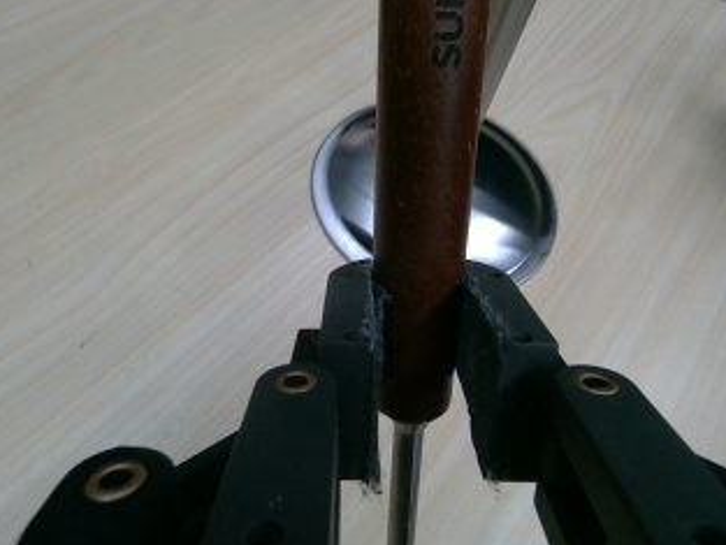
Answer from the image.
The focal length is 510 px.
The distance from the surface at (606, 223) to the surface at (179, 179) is 26 cm.
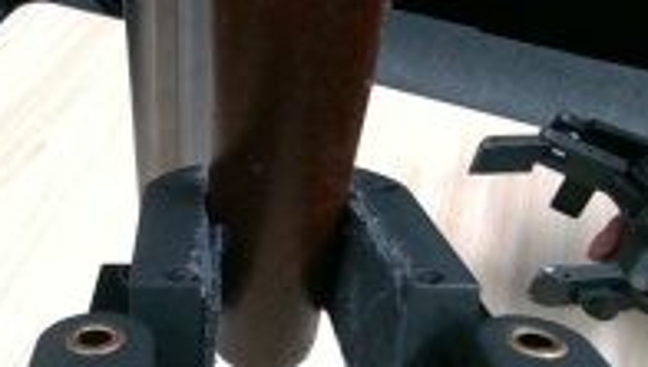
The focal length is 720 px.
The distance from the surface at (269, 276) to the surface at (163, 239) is 2 cm.
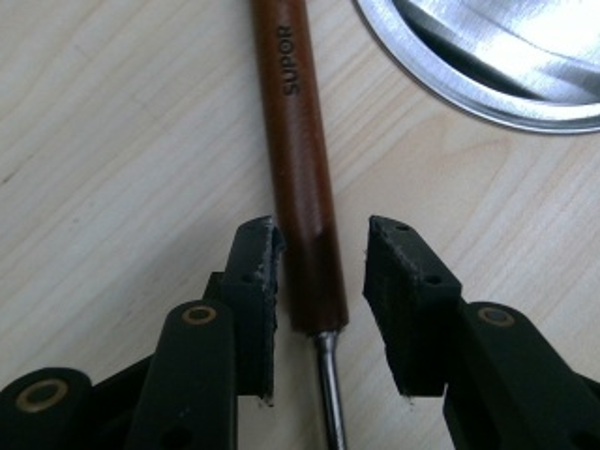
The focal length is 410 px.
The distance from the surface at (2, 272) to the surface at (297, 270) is 10 cm.
